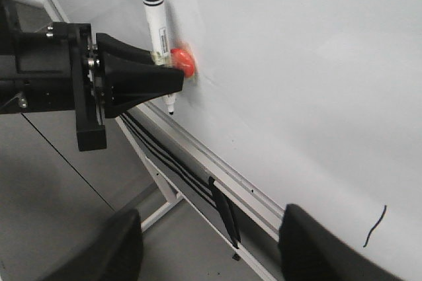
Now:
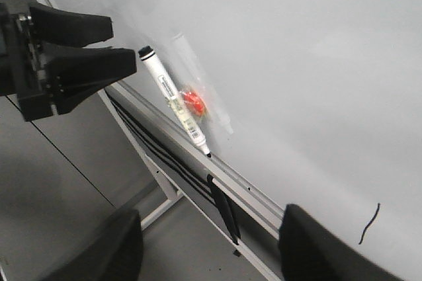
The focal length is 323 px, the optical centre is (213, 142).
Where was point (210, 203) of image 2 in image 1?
[211, 205]
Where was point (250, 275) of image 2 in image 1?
[249, 279]
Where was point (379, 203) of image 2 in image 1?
[385, 205]
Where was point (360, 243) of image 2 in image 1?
[365, 246]
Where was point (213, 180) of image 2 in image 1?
[215, 183]
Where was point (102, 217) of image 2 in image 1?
[100, 220]
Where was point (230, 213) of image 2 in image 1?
[231, 216]
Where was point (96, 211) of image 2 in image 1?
[95, 214]
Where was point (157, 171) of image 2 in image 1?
[157, 173]
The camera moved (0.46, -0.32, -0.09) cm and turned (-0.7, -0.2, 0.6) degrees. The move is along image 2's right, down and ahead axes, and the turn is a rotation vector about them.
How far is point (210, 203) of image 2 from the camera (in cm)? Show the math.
In image 1: (211, 205)
Lens distortion: small
Corrected for the turn = (211, 205) rotated by (0.7, 0.2, -0.6) degrees = (213, 201)
Parallax in x = 213 - 210 = 3 px, too small to triangulate
Estimated depth: about 62.6 cm
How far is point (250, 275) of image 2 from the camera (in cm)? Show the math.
In image 1: (249, 279)
Lens distortion: small
Corrected for the turn = (249, 279) rotated by (0.7, 0.2, -0.6) degrees = (251, 274)
Parallax in x = 251 - 250 = 1 px, too small to triangulate
Estimated depth: about 111.3 cm
